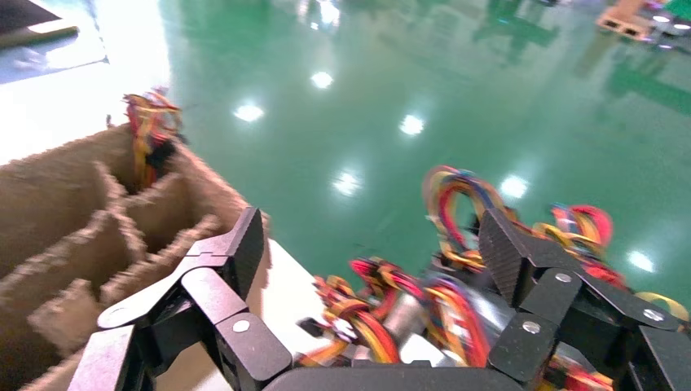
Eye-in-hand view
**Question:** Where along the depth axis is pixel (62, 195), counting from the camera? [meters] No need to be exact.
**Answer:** 0.46 m

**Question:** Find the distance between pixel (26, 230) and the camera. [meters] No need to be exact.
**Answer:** 0.45 m

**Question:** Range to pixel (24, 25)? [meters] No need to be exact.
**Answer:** 1.43 m

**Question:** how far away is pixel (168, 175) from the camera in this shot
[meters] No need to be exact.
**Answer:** 0.49 m

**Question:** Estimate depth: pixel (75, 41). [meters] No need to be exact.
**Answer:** 1.54 m

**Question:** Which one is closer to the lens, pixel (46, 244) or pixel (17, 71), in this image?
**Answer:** pixel (46, 244)

